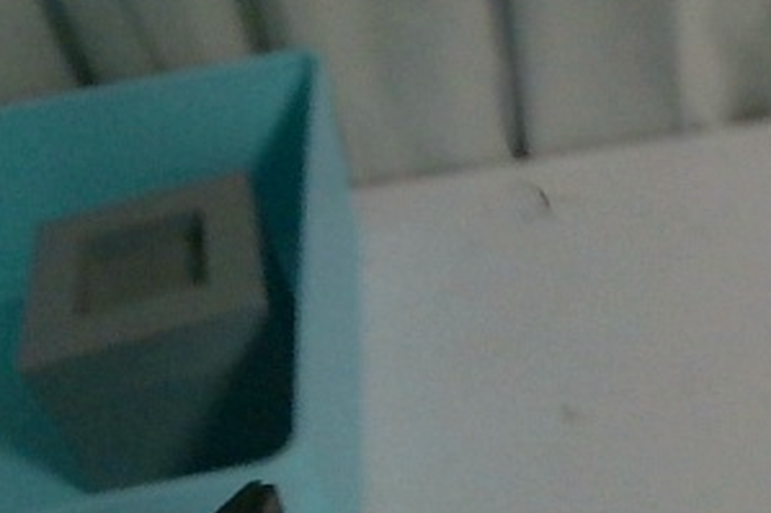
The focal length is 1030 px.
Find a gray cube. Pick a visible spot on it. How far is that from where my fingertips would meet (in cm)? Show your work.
Where the fingertips would meet: at (598, 492), depth ≈ 10.0 cm
Gray cube: at (145, 313), depth ≈ 37.5 cm
Forward = object depth - fingertip depth = 37.5 - 10.0 = 27.5 cm
Right of the fingertips ≈ -14.4 cm
Down from the fingertips ≈ -0.4 cm
Distance = √(forward² + right² + down²) = √(27.5² + (-14.4)² + (-0.4)²) = 31.0 cm
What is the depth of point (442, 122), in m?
0.538
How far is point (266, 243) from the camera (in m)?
0.419
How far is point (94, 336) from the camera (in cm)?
36.8
